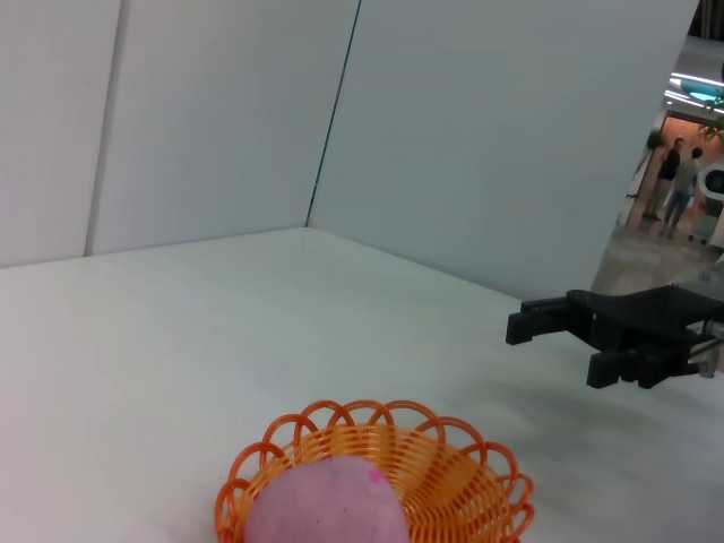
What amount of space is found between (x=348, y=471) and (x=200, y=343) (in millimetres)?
241

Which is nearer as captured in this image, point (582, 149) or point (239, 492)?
point (239, 492)

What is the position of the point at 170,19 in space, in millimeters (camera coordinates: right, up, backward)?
(-152, 211, -574)

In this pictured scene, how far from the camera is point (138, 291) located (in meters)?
0.543

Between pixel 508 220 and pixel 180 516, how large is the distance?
0.577 m

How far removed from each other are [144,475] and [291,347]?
0.641ft

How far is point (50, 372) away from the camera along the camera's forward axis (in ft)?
1.290

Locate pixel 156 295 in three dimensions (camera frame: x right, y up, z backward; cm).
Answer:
(-15.5, -1.7, -54.2)

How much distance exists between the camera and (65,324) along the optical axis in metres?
0.457

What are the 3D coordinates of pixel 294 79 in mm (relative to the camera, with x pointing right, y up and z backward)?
(-64, 211, -748)

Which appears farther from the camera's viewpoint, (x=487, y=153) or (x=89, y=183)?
(x=487, y=153)

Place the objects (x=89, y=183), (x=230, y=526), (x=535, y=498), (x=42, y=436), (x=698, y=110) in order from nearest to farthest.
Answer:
(x=230, y=526), (x=42, y=436), (x=535, y=498), (x=89, y=183), (x=698, y=110)

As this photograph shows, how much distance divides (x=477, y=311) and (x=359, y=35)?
1.169ft

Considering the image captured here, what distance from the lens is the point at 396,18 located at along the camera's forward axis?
79.4cm

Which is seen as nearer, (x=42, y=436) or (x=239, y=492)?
(x=239, y=492)

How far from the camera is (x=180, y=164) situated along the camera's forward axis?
64.3 cm

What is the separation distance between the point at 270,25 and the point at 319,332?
1.069 feet

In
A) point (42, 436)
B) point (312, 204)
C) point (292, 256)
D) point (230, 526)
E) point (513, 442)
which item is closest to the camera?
point (230, 526)

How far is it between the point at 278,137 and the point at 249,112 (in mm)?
65

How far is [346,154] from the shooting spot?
2.775ft

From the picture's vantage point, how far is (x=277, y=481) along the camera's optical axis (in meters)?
0.263

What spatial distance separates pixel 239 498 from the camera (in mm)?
280

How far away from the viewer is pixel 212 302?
0.558m
